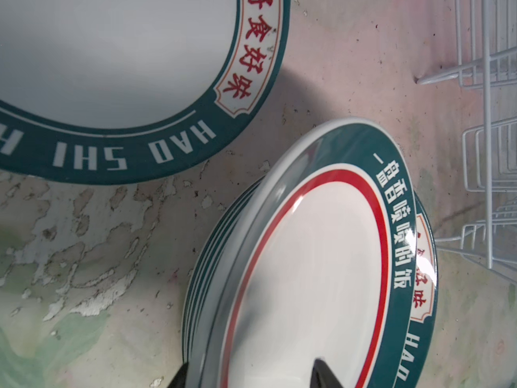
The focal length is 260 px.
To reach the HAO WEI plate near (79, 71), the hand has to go left.
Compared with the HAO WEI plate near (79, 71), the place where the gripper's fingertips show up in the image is lower.
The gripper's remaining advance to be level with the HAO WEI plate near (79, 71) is 6.5 centimeters.
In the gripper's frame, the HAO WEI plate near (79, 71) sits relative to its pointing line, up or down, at 9.0 centimeters up.
